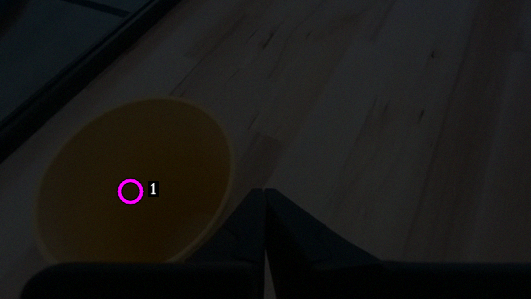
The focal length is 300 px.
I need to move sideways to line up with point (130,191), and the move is 6.2 cm to the left.
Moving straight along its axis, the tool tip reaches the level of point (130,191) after 3.2 cm.
